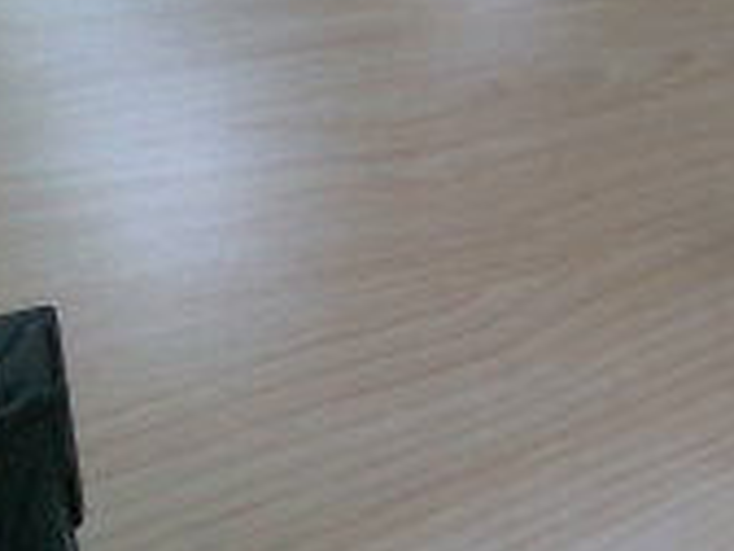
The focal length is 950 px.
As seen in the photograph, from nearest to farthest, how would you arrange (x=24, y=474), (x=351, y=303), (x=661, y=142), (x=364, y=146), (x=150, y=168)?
(x=24, y=474) < (x=351, y=303) < (x=150, y=168) < (x=364, y=146) < (x=661, y=142)

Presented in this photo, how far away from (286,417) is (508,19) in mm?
233

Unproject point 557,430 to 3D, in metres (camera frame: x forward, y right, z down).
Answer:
(0.221, 0.045, 0.037)

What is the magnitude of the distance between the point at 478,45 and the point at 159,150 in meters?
0.14

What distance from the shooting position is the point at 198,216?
0.883 feet

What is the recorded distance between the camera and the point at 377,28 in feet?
1.21

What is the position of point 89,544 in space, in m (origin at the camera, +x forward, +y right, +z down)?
(0.187, -0.054, 0.053)

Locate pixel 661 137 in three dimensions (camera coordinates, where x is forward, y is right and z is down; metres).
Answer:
(0.330, 0.104, -0.048)

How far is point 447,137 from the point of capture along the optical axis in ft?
1.03

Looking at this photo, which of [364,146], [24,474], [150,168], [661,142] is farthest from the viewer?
[661,142]

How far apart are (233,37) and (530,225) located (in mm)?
136

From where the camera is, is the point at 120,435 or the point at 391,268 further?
the point at 391,268

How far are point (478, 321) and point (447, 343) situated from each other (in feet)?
0.04

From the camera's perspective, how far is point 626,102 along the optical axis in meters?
0.35

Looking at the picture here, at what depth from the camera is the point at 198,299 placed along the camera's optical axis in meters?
0.24

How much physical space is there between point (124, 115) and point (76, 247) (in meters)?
0.07

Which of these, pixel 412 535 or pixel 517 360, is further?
pixel 517 360

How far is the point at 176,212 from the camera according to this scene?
10.63 inches

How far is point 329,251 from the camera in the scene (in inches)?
10.38

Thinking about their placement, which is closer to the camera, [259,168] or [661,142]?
[259,168]

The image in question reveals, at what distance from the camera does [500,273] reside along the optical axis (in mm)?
264

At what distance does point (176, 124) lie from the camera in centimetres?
30.3

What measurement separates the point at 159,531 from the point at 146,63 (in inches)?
7.40
